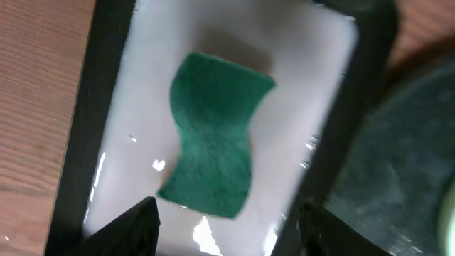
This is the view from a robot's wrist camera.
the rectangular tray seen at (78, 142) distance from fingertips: 0.121 m.
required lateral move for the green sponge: Left.
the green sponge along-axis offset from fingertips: 0.076 m.
